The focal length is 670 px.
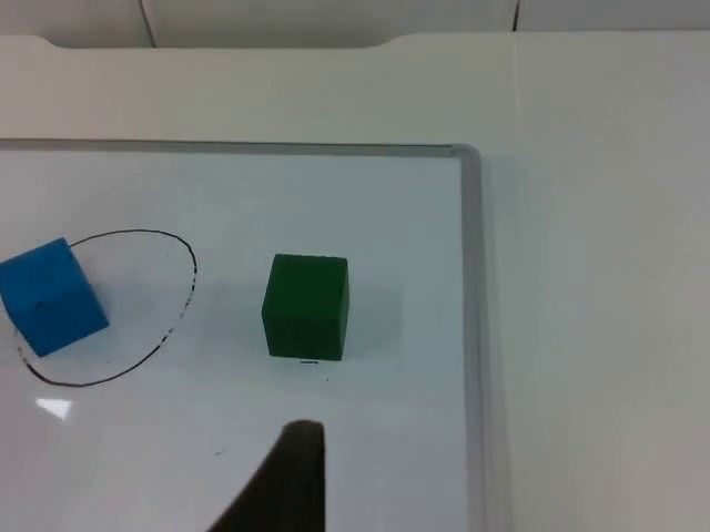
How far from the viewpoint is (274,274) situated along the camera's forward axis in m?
0.430

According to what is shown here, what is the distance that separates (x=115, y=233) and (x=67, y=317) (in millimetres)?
109

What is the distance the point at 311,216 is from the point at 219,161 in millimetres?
110

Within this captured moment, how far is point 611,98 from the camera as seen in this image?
620 mm

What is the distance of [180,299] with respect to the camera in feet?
1.600

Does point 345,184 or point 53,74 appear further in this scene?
point 53,74

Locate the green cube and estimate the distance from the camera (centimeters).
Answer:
(307, 307), 41.2 centimeters

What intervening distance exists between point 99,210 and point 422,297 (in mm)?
276

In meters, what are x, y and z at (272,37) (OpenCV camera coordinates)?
(-0.089, -0.272, 0.743)

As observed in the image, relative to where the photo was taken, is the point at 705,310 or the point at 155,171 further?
the point at 155,171

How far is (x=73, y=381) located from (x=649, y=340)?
0.378 metres

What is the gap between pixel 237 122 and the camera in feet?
2.059

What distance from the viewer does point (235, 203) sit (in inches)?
21.70

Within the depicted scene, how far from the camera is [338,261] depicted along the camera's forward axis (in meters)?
0.435

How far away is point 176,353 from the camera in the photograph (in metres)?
0.458

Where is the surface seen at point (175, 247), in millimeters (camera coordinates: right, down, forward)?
(-137, -29, 522)

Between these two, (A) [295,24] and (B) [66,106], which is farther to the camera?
(A) [295,24]

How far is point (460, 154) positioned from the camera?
57.4 cm

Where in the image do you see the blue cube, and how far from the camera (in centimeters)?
(49, 296), 43.0 centimeters
